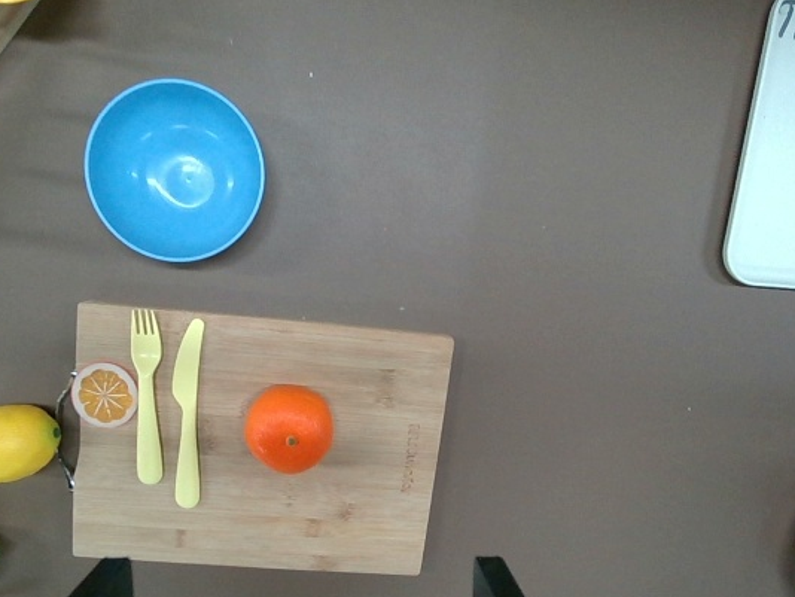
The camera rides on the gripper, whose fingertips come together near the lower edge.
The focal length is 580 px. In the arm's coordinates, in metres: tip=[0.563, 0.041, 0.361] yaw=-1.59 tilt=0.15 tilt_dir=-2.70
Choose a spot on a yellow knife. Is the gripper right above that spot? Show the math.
Yellow knife: at (189, 352)
Spot straight below the gripper: (302, 334)
Offset right in the image: about -0.100 m
Offset up in the image: about -0.012 m
Image right, in the arm's axes = (cos(yaw), sin(yaw)) = (cos(-1.59), sin(-1.59)) = (-0.019, -1.000)
Image up, in the arm's axes = (-sin(yaw), cos(yaw)) = (1.000, -0.019)
Move = offset right * image right + offset up * image up = -0.100 * (-0.019, -1.000) + (-0.012) * (1.000, -0.019) = (-0.010, 0.100) m
New position = tip + move = (0.563, 0.041) + (-0.010, 0.100) = (0.553, 0.141) m
Length of the move = sqrt((-0.010)^2 + 0.100^2) = 0.100 m
Lined up (within 0.02 m)? 0.100 >= 0.02, so no
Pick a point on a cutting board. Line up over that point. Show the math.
Cutting board: at (347, 515)
Spot straight below the gripper: (302, 334)
Offset right in the image: about 0.035 m
Offset up in the image: about -0.175 m
Image right, in the arm's axes = (cos(yaw), sin(yaw)) = (cos(-1.59), sin(-1.59)) = (-0.019, -1.000)
Image up, in the arm's axes = (-sin(yaw), cos(yaw)) = (1.000, -0.019)
Move = offset right * image right + offset up * image up = 0.035 * (-0.019, -1.000) + (-0.175) * (1.000, -0.019) = (-0.176, -0.032) m
New position = tip + move = (0.563, 0.041) + (-0.176, -0.032) = (0.387, 0.009) m
Length of the move = sqrt((-0.176)^2 + (-0.032)^2) = 0.179 m
Lined up already (within 0.02 m)? 0.179 >= 0.02, so no
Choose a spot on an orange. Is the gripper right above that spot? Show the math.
Orange: at (288, 428)
Spot straight below the gripper: (302, 334)
Offset right in the image: about -0.015 m
Offset up in the image: about -0.065 m
Image right, in the arm's axes = (cos(yaw), sin(yaw)) = (cos(-1.59), sin(-1.59)) = (-0.019, -1.000)
Image up, in the arm's axes = (-sin(yaw), cos(yaw)) = (1.000, -0.019)
Move = offset right * image right + offset up * image up = -0.015 * (-0.019, -1.000) + (-0.065) * (1.000, -0.019) = (-0.065, 0.016) m
New position = tip + move = (0.563, 0.041) + (-0.065, 0.016) = (0.498, 0.057) m
Length of the move = sqrt((-0.065)^2 + 0.016^2) = 0.067 m
Lined up (within 0.02 m)? 0.067 >= 0.02, so no
